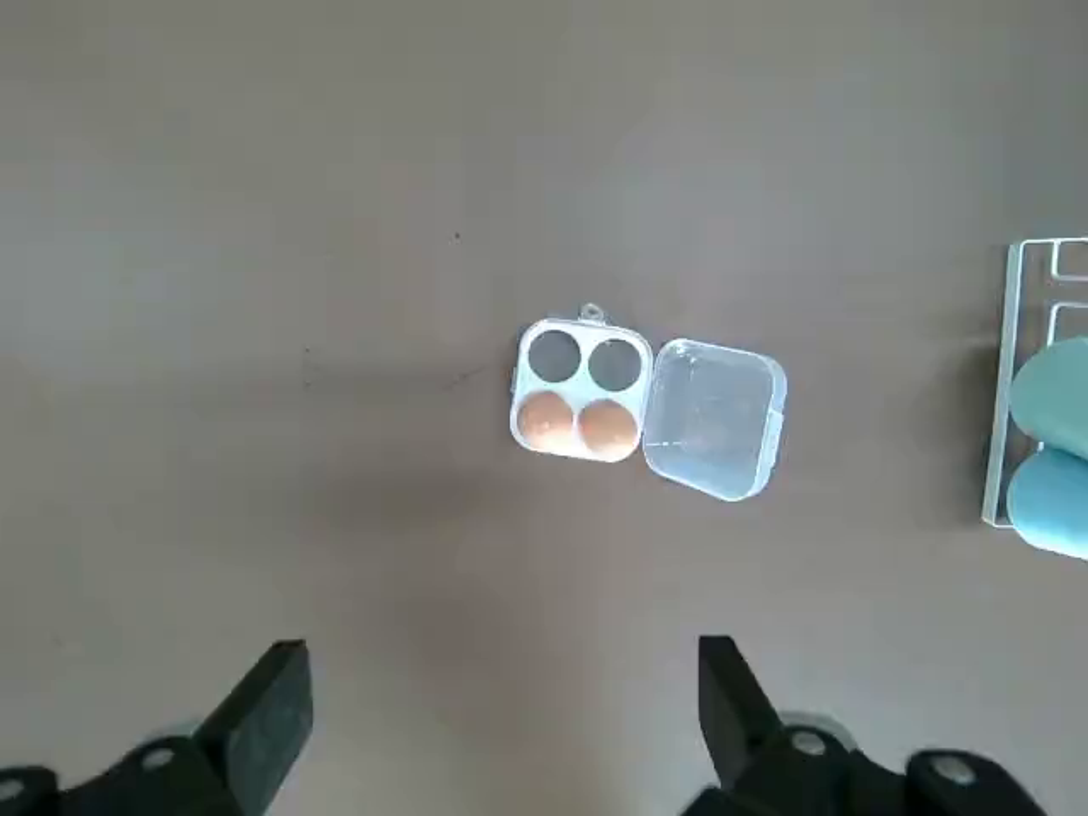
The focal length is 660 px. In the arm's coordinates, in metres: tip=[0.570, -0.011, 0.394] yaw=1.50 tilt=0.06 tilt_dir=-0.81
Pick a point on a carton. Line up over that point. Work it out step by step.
Carton: at (645, 410)
Going straight down, the gripper lands at: (556, 408)
Offset right in the picture ≈ 0.067 m
Offset up in the picture ≈ -0.003 m
Picture right, in the arm's axes = (cos(yaw), sin(yaw)) = (cos(1.50), sin(1.50)) = (0.071, 0.997)
Picture up, in the arm's axes = (-sin(yaw), cos(yaw)) = (-0.997, 0.071)
Move = offset right × picture right + offset up × picture up = 0.067 × (0.071, 0.997) + (-0.003) × (-0.997, 0.071) = (0.008, 0.067) m
Target = tip + move = (0.570, -0.011) + (0.008, 0.067) = (0.578, 0.056) m
Length of the move = √(0.008² + 0.067²) = 0.067 m
Lined up already (within 0.02 m)? 0.067 ≥ 0.02, so no
